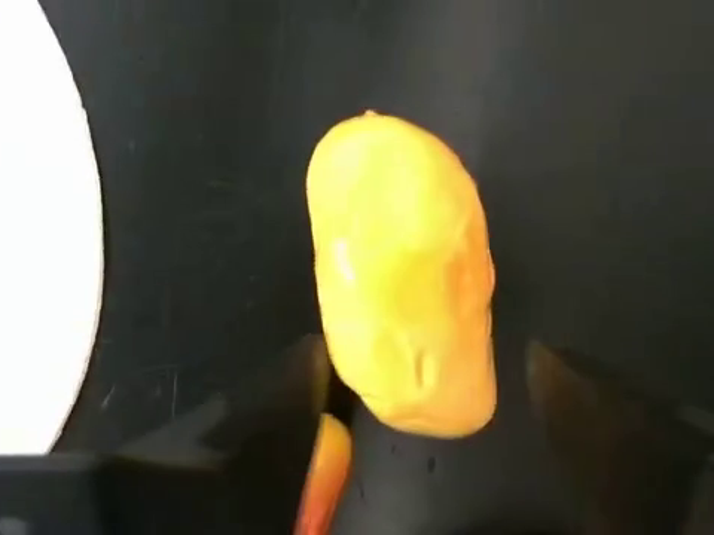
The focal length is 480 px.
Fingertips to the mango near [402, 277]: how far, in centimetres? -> 4.1cm from the fingertips.
